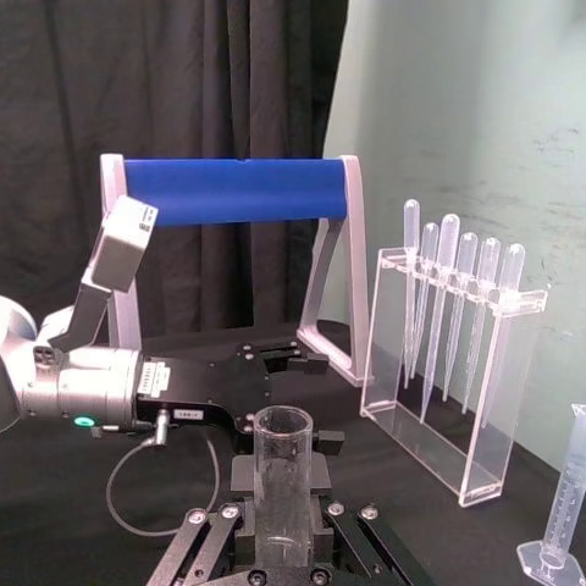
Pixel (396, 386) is 2.8 centimeters above the table.
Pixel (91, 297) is 20.8 centimeters above the table.
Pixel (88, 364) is 14.6 centimeters above the table.
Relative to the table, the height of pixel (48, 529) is 0.0 centimeters.
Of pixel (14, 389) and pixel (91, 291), pixel (14, 389) is lower.
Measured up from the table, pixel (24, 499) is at 0.0 centimeters.
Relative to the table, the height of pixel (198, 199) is 23.3 centimeters.
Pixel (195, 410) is 11.3 centimeters above the table.
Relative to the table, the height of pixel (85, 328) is 18.2 centimeters.
